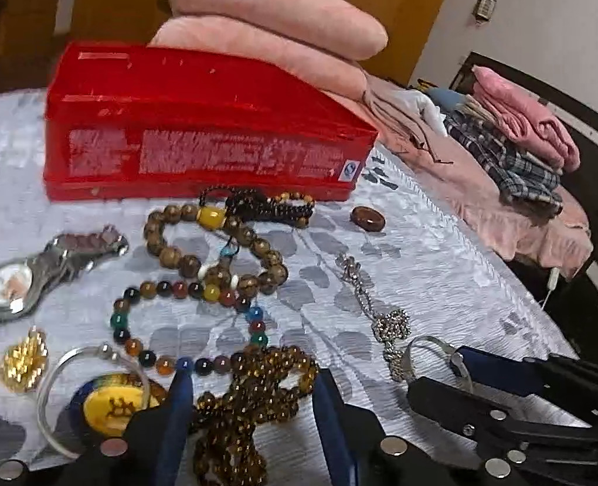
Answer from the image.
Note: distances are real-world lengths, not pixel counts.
- Please determine how far apart the spot at pixel x=197, y=25 and the spot at pixel x=538, y=273 are.
- approx. 145.0 cm
- Please determine how far apart the spot at pixel x=408, y=213 and the spot at pixel x=57, y=48 are.
- approx. 355.4 cm
- Please determine how far apart the spot at pixel x=207, y=311 and the spot at pixel x=29, y=220 are.
- approx. 12.1 cm
- How far does the spot at pixel x=538, y=273 lie from the point of view of this shot?
- approx. 120.8 cm
- From where the camera stands, is the spot at pixel x=57, y=48 or the spot at pixel x=29, y=220 closer?
- the spot at pixel x=29, y=220
- How much further from the camera does the spot at pixel x=197, y=25 appear to be than the spot at pixel x=408, y=213?
- approx. 48.3 cm
